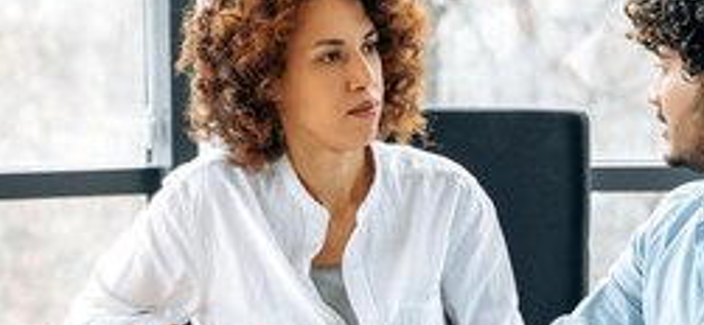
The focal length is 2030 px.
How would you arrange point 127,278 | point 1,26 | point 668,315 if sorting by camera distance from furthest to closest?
point 1,26
point 127,278
point 668,315

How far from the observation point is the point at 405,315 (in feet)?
9.10

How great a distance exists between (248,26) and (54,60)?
939 millimetres

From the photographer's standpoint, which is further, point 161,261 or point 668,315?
point 161,261

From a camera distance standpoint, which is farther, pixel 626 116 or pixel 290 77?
pixel 626 116

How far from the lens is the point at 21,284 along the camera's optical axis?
380cm

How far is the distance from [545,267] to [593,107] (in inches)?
37.5

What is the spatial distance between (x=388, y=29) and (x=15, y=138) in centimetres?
102

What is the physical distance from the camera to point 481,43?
3.99 meters

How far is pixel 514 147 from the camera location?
312cm

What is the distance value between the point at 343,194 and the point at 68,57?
1080 mm

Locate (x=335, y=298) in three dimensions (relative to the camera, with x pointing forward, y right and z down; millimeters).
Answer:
(2795, -23, 187)

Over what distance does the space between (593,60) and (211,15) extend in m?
1.17

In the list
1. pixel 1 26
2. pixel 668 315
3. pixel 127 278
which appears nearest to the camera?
pixel 668 315

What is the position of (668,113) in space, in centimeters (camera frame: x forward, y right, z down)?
(229, 36, -6)

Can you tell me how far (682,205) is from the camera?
2.38 metres

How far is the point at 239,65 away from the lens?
2937 millimetres

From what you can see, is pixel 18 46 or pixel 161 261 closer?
pixel 161 261

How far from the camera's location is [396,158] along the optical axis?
296cm

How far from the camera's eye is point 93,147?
3.85 meters

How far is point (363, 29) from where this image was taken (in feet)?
9.68

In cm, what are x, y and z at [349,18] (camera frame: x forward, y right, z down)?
(294, 0, -21)

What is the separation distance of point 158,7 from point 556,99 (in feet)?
2.64
